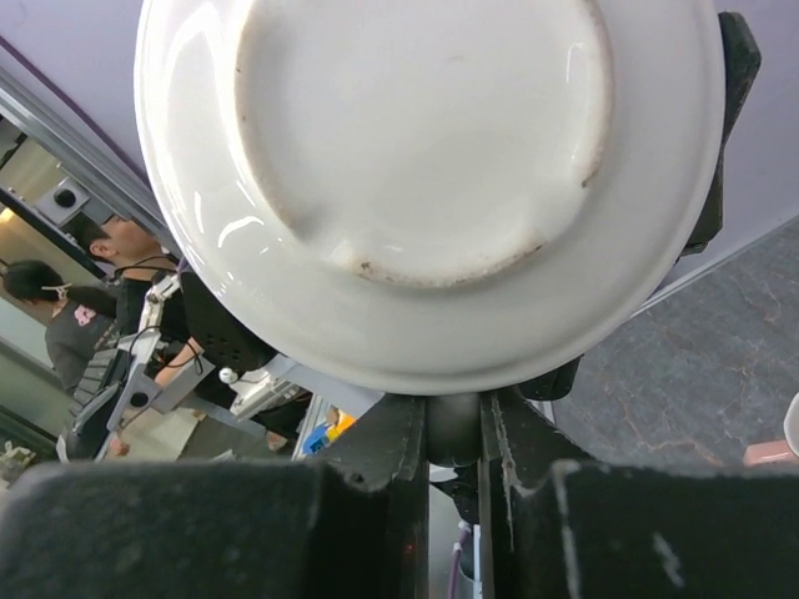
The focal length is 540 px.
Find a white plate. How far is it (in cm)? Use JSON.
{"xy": [430, 212], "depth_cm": 8.7}
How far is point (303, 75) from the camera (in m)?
0.09
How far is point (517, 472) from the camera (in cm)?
7.0
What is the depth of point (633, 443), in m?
0.58
